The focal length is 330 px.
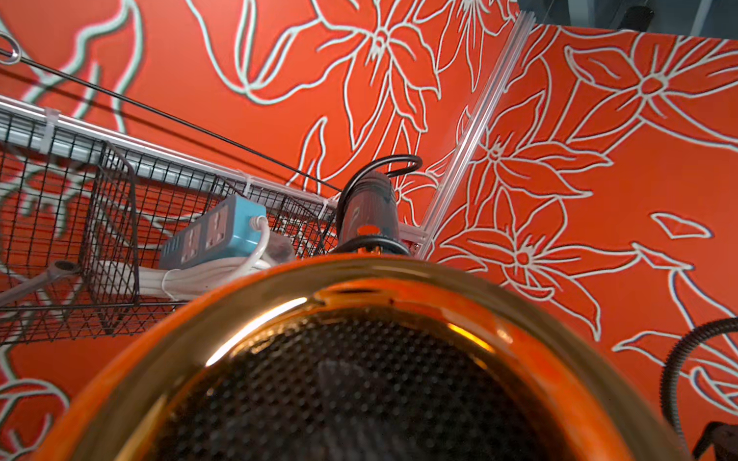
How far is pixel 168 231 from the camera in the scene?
0.40m

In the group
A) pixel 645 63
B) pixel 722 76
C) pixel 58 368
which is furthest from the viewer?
pixel 645 63

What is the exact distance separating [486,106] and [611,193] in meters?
0.33

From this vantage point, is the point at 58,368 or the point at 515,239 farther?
the point at 515,239

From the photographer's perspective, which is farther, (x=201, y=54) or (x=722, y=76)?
(x=722, y=76)

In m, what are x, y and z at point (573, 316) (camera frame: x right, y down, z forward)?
(0.423, 0.168, 0.693)

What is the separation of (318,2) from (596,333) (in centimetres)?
73.6

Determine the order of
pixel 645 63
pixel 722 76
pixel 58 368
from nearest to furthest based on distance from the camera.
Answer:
pixel 58 368
pixel 722 76
pixel 645 63

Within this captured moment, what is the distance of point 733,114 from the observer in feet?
1.98

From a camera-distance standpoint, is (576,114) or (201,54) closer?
(201,54)

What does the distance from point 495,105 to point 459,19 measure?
0.26 meters

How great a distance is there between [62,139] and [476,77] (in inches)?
29.32

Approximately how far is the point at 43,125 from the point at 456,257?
0.78 metres

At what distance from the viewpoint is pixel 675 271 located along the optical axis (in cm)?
61.5

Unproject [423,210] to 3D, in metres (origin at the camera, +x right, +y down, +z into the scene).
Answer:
(0.137, -0.047, 0.851)

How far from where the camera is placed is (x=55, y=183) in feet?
1.02

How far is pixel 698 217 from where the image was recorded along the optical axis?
60.8 cm

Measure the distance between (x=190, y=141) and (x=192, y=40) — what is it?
99 millimetres

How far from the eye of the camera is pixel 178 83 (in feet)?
1.15

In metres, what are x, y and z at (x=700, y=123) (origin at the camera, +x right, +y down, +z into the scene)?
(0.598, -0.179, 0.625)

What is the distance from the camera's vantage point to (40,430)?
0.38m

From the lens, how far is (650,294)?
63.0cm

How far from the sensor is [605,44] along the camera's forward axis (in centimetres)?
72.8
